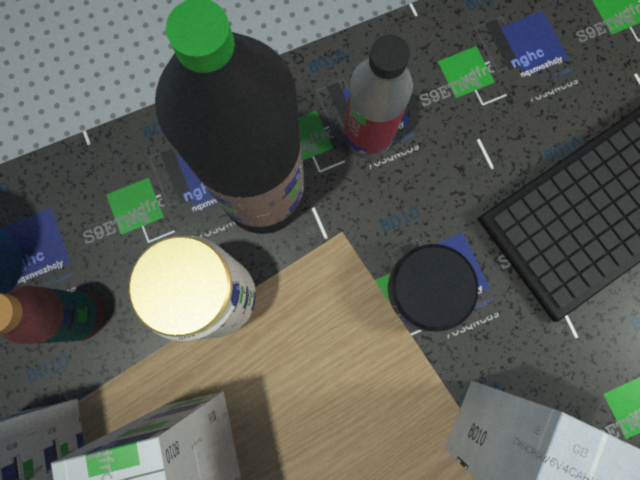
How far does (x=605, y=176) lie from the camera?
54.1cm

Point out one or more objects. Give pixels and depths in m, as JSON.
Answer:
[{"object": "can", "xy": [433, 288], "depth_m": 0.501}]

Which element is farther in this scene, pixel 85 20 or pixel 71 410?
pixel 85 20

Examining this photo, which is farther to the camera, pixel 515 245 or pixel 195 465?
pixel 515 245

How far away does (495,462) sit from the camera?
0.39 metres

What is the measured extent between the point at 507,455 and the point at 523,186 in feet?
0.92

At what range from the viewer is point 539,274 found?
1.718 ft

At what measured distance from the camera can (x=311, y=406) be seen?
1.695ft

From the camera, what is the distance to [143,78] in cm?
152.7

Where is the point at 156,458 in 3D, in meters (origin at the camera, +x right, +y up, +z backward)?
(-0.095, -0.126, -0.301)

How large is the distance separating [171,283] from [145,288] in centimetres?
1.9

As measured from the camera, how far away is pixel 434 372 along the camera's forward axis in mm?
523

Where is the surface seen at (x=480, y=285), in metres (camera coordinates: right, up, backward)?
(0.166, -0.047, -0.538)

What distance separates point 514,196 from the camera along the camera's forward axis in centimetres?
54.0

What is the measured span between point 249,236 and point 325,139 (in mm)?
133

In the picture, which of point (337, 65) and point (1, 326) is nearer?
point (1, 326)

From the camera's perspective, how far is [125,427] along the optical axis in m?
0.40

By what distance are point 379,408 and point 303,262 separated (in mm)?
164
